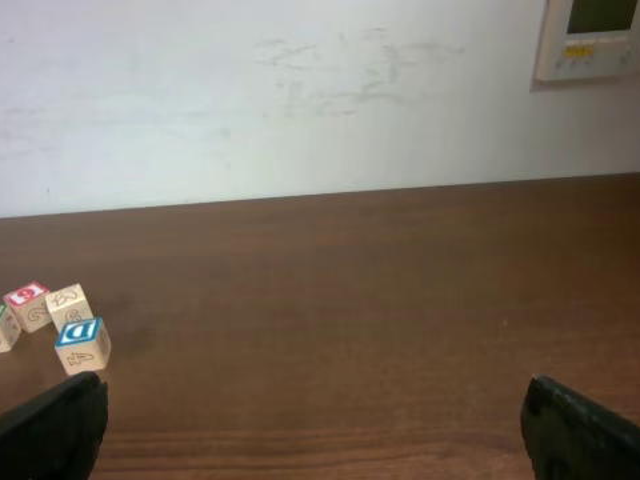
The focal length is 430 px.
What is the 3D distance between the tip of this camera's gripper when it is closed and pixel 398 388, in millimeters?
239

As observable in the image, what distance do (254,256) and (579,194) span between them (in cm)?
44.8

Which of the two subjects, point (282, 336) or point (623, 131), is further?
point (623, 131)

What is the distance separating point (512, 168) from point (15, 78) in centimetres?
68.1

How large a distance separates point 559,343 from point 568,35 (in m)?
0.416

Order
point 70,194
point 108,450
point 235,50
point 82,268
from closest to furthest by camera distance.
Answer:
1. point 108,450
2. point 82,268
3. point 235,50
4. point 70,194

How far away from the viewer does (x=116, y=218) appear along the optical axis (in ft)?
1.975

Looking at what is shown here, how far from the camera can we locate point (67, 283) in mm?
459

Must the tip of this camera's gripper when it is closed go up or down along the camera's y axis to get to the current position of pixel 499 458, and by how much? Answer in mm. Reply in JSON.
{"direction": "down", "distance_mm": 98}

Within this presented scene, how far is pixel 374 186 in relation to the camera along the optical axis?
634 mm

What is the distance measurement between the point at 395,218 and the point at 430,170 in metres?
0.117

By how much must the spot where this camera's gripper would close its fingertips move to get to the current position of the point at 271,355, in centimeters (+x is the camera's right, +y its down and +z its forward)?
(-3.7, 5.9, 25.6)

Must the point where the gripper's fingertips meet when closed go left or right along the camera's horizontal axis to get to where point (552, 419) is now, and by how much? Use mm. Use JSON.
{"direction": "right", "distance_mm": 47}

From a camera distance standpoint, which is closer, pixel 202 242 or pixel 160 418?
pixel 160 418

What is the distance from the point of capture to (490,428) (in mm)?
283

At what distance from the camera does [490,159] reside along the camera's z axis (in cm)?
62.4

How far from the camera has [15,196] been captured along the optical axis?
609 millimetres

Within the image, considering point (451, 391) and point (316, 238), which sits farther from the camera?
point (316, 238)

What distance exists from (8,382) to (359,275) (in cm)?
31.8

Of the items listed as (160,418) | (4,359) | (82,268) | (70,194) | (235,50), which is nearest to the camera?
(160,418)

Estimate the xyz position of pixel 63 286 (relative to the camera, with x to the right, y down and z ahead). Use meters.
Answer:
(-0.275, 0.049, 0.456)

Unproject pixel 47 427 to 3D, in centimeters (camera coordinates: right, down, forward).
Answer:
(-4.8, 3.3, 7.4)

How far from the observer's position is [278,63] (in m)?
0.545

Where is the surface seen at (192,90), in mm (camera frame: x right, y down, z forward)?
(-164, -194, 554)

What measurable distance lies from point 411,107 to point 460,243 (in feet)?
0.678

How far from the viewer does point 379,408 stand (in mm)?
300

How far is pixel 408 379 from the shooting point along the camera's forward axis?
1.056 ft
